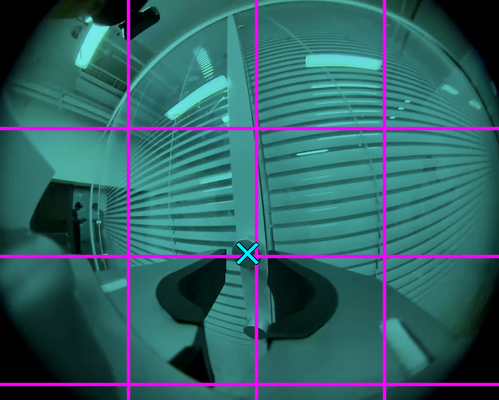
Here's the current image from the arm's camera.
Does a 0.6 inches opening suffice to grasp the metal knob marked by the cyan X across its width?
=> No.
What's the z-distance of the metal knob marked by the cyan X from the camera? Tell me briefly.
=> 4.1 inches, roughly.
